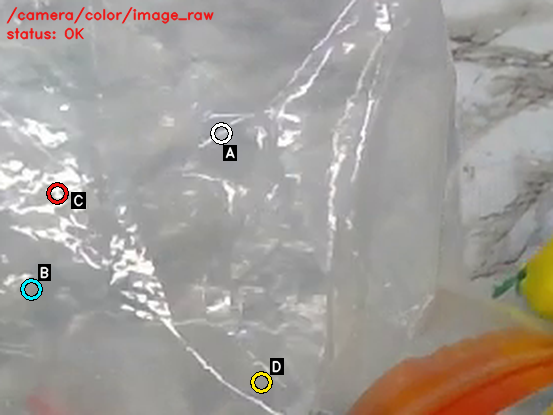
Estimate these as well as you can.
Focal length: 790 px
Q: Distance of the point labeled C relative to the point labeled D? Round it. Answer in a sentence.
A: Going straight from the point labeled D to the point labeled C covers 15cm.
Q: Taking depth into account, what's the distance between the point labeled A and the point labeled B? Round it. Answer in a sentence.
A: The point labeled A and the point labeled B are 12cm apart.
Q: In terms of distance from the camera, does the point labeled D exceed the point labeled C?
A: Nope
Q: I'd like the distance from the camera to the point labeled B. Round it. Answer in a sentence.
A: The estimated depth of the point labeled B from the camera is 41cm.
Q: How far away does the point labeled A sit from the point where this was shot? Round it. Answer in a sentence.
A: Relative to the camera, the point labeled A sits at a depth of 43cm.
